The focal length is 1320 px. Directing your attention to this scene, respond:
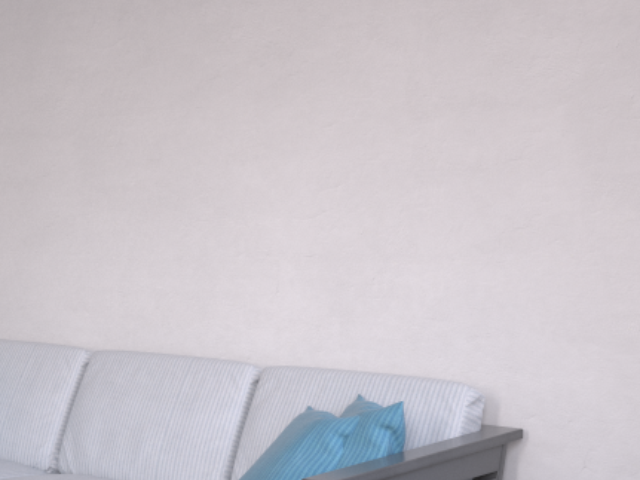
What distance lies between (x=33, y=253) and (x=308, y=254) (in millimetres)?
1176

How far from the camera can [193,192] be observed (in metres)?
4.01

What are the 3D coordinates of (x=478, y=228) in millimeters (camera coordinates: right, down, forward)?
(405, -30, 3423)

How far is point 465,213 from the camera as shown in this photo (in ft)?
11.3

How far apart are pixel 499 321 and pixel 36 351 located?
155 cm

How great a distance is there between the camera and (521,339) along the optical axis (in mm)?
3336

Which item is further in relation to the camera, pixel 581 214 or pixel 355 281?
pixel 355 281

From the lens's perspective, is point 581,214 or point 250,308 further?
point 250,308

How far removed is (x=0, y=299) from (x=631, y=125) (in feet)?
7.67

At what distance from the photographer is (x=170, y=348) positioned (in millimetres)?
4046

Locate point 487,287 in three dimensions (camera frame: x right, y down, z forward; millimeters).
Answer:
(425, 121, 3399)

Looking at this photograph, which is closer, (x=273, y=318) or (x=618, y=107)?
(x=618, y=107)

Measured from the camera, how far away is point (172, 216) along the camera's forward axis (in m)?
4.06

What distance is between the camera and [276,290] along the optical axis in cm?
381

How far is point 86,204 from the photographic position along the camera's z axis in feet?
14.1

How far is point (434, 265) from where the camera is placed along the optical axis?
3497mm

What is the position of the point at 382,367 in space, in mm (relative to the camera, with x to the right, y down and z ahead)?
(167, 345, 3580)

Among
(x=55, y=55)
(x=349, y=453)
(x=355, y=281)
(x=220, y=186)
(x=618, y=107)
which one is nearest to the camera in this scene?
(x=349, y=453)

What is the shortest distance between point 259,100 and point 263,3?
285mm

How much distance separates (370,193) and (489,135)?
39 centimetres

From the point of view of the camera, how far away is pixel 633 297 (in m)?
3.17

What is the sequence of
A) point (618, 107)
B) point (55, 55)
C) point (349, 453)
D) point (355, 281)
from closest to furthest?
point (349, 453) → point (618, 107) → point (355, 281) → point (55, 55)

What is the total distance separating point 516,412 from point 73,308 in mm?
1641
